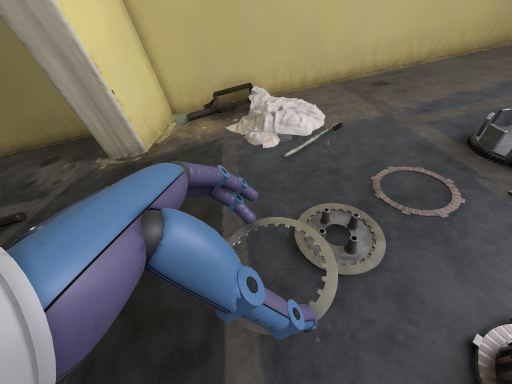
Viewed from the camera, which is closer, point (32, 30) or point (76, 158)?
point (32, 30)

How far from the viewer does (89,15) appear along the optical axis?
428 mm

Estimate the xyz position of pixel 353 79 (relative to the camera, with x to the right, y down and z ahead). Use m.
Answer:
(0.359, -0.414, 0.731)

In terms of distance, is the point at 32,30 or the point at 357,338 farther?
the point at 32,30

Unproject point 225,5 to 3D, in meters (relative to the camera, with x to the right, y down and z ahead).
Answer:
(-0.090, -0.551, 0.587)

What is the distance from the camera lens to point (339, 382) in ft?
0.56

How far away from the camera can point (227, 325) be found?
21.6 centimetres

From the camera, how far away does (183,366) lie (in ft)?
0.64

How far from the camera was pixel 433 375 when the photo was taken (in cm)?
16.5

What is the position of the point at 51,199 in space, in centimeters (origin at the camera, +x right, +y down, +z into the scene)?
(-47.4, 1.7, 46.1)

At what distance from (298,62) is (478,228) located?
2.292 feet

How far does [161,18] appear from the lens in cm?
58.6

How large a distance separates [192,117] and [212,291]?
68.6 cm

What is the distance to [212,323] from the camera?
0.22 meters

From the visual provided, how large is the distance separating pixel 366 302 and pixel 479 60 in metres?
0.96

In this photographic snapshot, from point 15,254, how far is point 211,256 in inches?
2.23

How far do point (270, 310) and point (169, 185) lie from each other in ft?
0.28

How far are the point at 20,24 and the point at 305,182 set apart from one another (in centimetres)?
60.6

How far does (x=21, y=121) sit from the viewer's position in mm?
706

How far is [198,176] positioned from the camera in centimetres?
14.4

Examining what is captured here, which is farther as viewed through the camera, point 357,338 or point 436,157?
point 436,157

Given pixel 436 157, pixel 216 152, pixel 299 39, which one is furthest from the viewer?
pixel 299 39

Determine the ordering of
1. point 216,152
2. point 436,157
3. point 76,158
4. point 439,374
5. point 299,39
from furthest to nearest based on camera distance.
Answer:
point 299,39, point 76,158, point 216,152, point 436,157, point 439,374
